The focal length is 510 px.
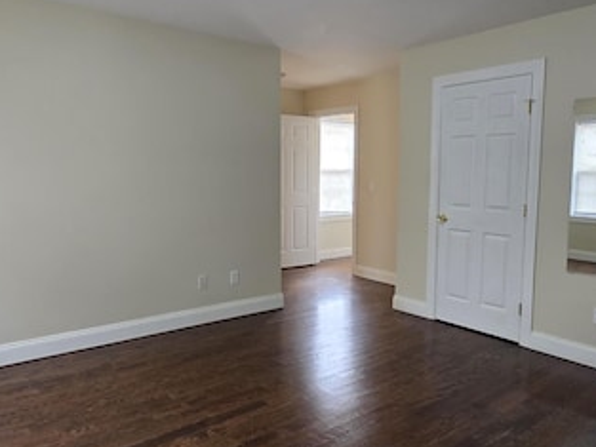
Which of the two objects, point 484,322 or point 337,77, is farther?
point 337,77

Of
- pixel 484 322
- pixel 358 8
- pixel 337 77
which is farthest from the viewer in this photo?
pixel 337 77

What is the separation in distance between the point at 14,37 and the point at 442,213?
3.35 metres

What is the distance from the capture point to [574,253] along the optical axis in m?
3.41

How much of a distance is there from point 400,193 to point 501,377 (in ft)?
6.52

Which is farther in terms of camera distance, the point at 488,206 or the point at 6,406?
the point at 488,206

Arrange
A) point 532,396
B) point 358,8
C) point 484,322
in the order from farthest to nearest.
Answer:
1. point 484,322
2. point 358,8
3. point 532,396

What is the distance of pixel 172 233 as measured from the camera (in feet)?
13.9

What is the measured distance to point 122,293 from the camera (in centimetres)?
404

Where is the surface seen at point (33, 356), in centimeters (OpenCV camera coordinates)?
(-177, 90, 368)

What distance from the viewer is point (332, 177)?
24.7ft

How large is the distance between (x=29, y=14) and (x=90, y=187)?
3.84 ft

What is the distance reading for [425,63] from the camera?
170 inches

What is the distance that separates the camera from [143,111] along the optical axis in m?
4.00

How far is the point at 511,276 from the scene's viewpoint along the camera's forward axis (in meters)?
3.81

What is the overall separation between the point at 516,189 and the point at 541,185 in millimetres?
201

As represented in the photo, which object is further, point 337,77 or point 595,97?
point 337,77

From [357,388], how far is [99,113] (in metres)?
2.61

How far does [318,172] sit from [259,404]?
4.46 meters

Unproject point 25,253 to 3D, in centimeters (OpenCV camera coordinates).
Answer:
(-179, 20, 362)

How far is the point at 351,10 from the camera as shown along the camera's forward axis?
3.46m

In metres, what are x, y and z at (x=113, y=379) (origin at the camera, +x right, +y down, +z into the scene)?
(-1.13, 0.97, 3.31)

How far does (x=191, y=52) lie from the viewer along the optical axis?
4.18 m
